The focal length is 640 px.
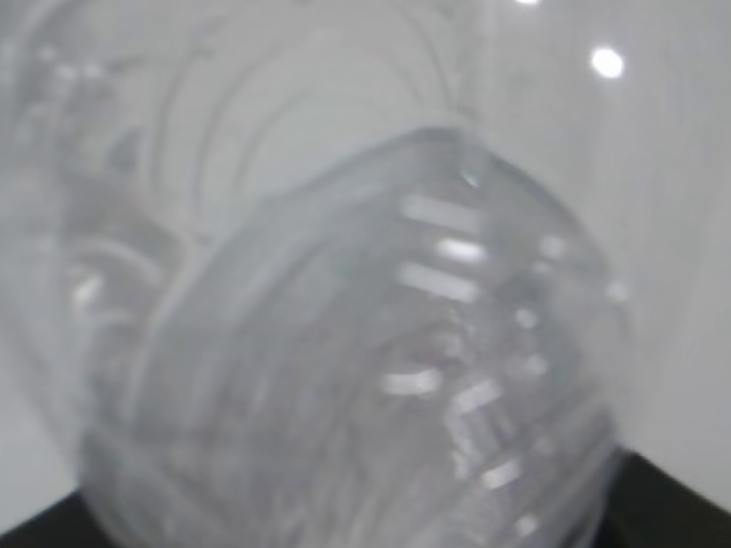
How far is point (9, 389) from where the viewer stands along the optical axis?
11.34 inches

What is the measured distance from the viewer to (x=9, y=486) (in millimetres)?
299

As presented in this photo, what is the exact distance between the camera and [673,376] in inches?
12.52

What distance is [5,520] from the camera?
0.979ft

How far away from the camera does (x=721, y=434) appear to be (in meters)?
0.311

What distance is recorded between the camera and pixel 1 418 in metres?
0.288

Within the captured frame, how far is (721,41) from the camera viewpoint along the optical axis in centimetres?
34.4
